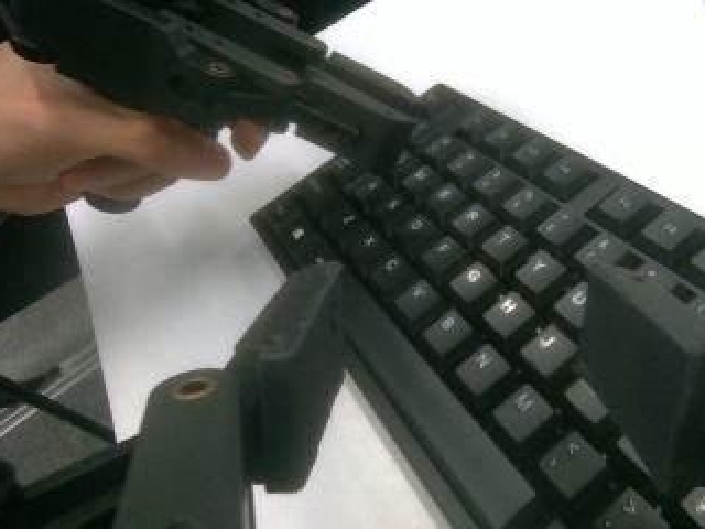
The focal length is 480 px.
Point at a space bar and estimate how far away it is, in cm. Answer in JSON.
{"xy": [494, 490], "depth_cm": 13.0}
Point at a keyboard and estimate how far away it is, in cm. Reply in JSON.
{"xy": [470, 236], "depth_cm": 18.6}
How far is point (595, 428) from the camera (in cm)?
13.1
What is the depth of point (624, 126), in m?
0.231
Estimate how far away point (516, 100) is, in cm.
26.8
